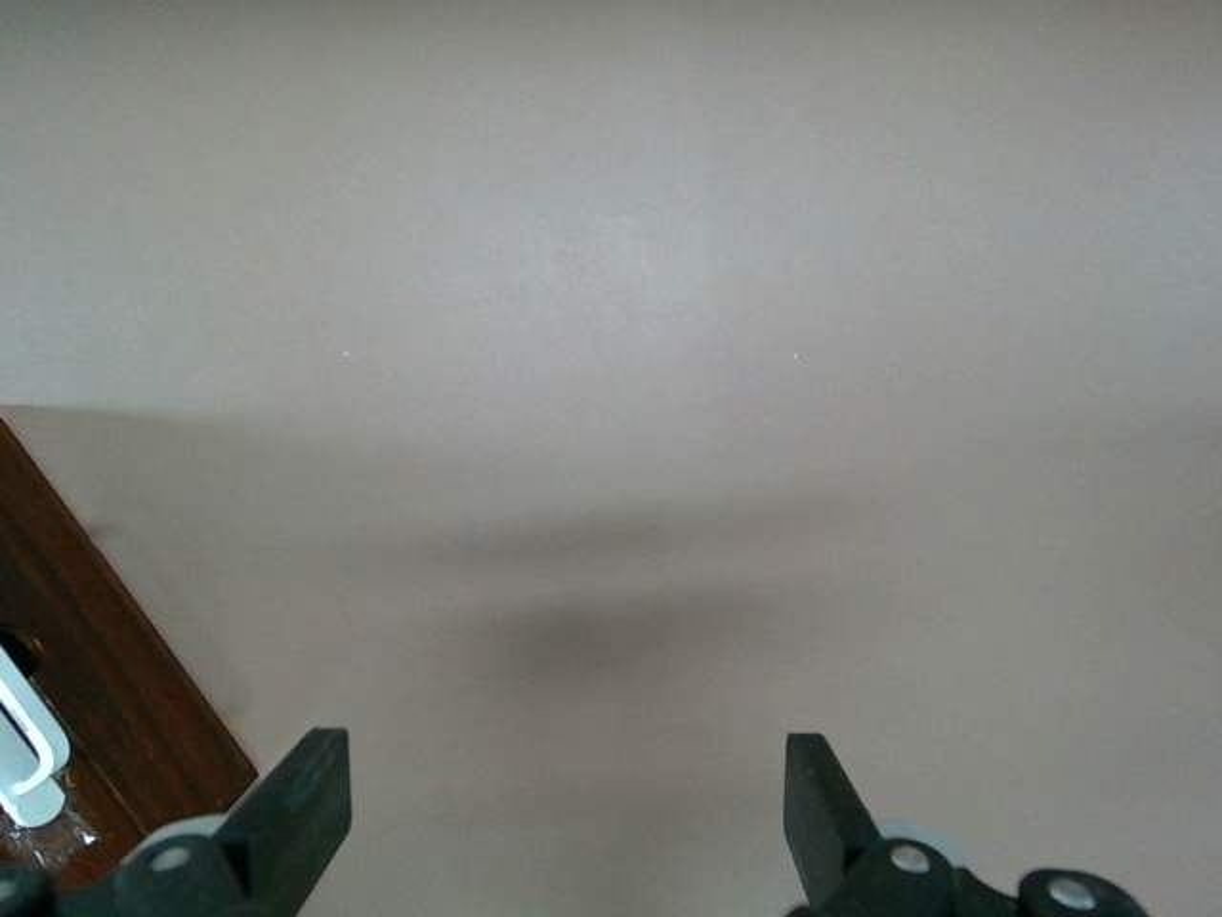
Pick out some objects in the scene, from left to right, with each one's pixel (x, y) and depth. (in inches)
clear plastic wrapper: [50, 847], 17.2 in
dark brown wooden board: [149, 751], 20.8 in

